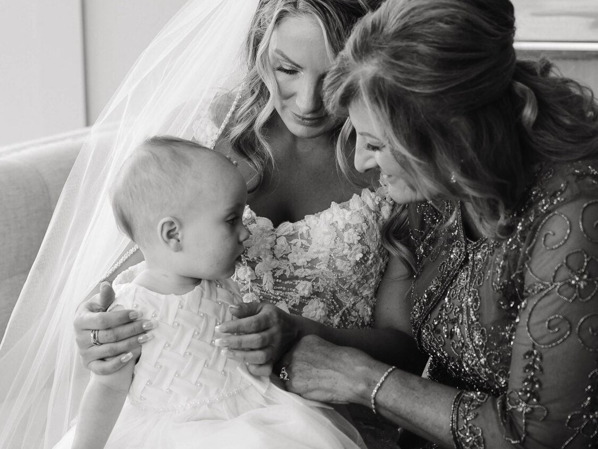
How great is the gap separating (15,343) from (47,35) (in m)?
1.71

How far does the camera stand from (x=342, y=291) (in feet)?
7.67

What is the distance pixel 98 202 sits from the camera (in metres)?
2.51

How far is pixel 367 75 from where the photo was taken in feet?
6.08

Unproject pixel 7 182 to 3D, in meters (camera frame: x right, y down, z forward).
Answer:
(-0.66, -0.10, 2.94)

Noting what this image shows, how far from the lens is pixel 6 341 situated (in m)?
2.52

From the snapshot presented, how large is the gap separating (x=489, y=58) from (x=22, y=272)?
4.89 ft

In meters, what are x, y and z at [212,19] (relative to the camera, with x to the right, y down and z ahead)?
(-0.17, -0.41, 2.57)

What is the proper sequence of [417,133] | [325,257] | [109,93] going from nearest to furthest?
[417,133] → [325,257] → [109,93]

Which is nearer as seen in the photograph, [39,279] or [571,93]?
[571,93]

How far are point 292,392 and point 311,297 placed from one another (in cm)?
33

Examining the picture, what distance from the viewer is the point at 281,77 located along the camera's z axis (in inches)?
91.7

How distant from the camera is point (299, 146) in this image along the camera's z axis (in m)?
2.45

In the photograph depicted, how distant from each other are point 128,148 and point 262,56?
0.33 meters

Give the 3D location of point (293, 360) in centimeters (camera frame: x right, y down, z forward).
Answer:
(-1, 21, 205)

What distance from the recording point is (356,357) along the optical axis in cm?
203

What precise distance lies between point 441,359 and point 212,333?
15.8 inches

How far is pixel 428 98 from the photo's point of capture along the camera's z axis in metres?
1.82

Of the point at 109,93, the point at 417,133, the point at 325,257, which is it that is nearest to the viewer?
the point at 417,133

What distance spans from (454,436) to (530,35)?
1.62 m

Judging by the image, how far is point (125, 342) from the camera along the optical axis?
1.94 metres

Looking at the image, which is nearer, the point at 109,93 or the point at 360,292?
the point at 360,292

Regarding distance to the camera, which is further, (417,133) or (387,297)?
(387,297)
